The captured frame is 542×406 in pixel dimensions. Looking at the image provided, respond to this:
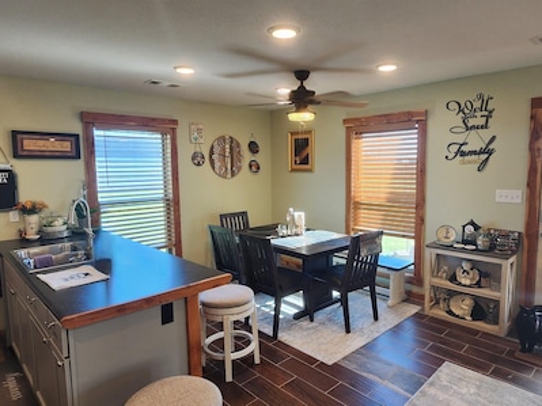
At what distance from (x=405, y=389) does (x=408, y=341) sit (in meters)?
0.72

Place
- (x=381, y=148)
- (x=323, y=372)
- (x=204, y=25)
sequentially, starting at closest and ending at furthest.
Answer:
(x=204, y=25) < (x=323, y=372) < (x=381, y=148)

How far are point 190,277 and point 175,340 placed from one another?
1.12 ft

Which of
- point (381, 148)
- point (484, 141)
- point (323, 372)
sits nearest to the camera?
point (323, 372)

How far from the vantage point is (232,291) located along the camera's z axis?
2.87 meters

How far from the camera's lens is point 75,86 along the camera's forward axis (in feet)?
12.4

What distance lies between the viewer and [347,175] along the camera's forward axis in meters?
4.65

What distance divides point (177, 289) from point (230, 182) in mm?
3230

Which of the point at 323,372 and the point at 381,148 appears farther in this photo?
the point at 381,148

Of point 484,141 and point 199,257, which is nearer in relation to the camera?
point 484,141

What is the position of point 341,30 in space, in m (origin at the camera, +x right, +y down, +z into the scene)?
(0.43, -1.04, 2.26)

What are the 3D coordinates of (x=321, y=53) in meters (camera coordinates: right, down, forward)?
(0.37, -1.09, 2.73)

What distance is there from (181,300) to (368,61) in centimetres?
226

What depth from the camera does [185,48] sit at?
2.62m

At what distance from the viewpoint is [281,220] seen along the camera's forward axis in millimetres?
5595

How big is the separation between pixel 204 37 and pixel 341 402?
98.8 inches

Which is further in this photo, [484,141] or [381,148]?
[381,148]

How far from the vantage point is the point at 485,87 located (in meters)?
3.44

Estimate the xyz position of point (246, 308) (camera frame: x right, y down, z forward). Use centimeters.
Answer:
(-17, 77, 276)

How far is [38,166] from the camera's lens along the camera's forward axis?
3.60 meters

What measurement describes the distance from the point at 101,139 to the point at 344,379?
3262 millimetres

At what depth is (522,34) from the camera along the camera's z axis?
2350mm

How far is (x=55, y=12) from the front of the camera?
6.62 feet
